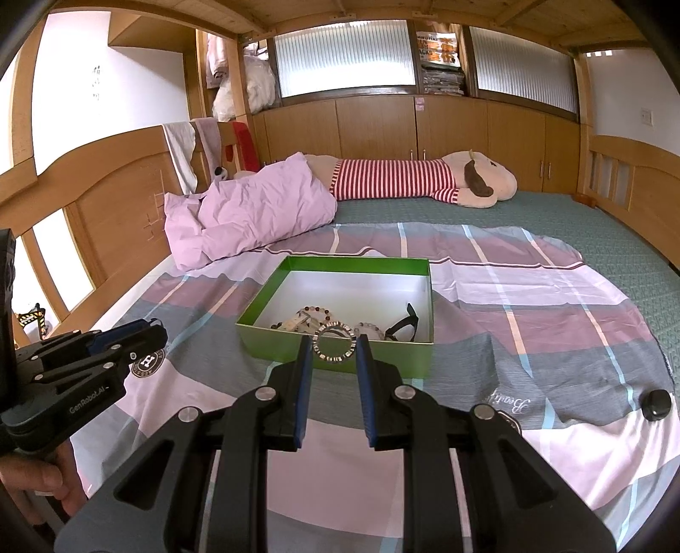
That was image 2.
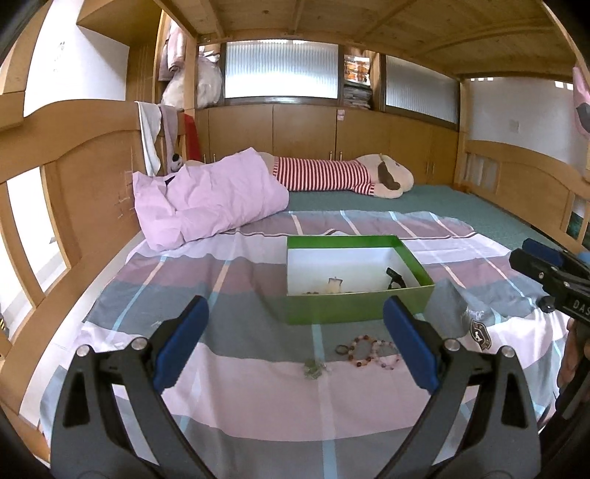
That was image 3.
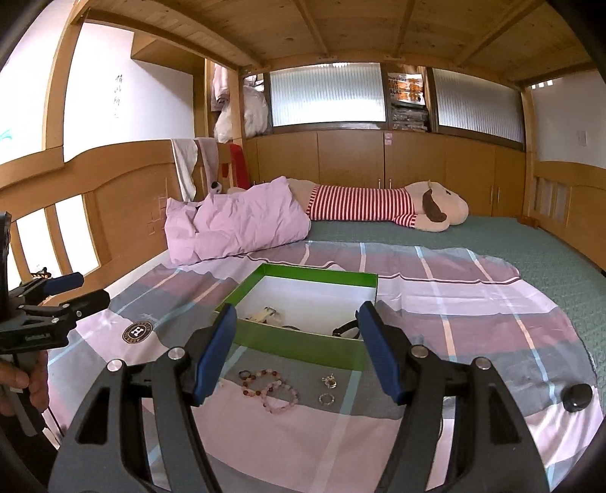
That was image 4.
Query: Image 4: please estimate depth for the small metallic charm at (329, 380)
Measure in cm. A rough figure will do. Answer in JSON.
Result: {"estimate_cm": 31}
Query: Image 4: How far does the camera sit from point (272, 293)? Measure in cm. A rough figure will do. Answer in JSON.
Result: {"estimate_cm": 55}
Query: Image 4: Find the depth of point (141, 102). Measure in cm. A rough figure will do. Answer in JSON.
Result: {"estimate_cm": 159}
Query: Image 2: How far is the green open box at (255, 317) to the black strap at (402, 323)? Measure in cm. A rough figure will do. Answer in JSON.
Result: {"estimate_cm": 23}
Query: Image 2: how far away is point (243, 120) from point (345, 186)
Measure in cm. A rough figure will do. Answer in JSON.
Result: {"estimate_cm": 66}
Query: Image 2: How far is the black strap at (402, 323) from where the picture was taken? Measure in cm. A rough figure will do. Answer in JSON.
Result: {"estimate_cm": 40}
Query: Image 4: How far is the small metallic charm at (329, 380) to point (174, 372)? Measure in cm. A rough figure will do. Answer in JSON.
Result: {"estimate_cm": 31}
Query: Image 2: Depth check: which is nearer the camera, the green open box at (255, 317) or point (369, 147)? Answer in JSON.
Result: {"estimate": "green open box at (255, 317)"}
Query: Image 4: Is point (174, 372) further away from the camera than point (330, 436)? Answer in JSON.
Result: {"estimate": false}
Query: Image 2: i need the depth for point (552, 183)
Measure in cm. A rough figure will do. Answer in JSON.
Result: {"estimate_cm": 102}
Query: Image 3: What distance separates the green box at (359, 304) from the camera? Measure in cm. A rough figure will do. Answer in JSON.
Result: {"estimate_cm": 35}
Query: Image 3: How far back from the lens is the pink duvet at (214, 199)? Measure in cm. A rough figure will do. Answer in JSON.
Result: {"estimate_cm": 66}
